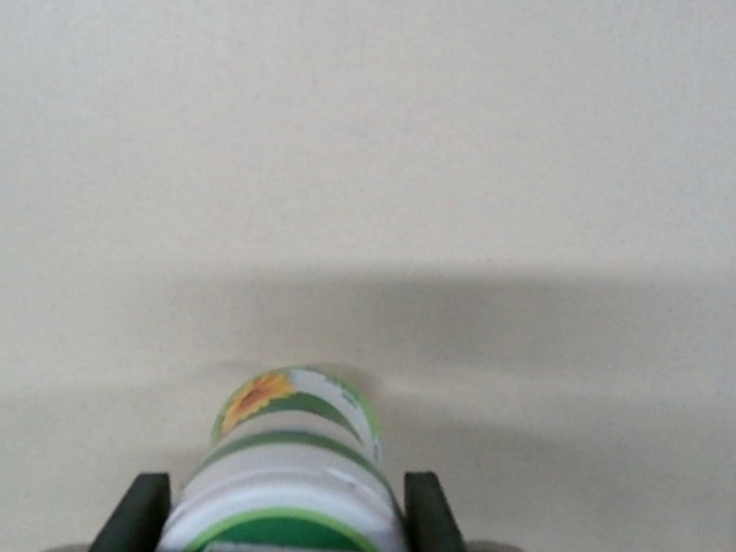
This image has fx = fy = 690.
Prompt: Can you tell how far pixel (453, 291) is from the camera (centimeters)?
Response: 22.9 cm

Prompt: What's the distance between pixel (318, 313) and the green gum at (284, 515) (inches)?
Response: 4.2 in

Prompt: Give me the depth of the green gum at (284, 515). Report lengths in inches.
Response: 4.9 in

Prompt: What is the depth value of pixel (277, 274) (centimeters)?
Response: 22.3 cm

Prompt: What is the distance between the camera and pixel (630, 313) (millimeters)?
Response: 234 mm

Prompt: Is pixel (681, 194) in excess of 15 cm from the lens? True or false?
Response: true

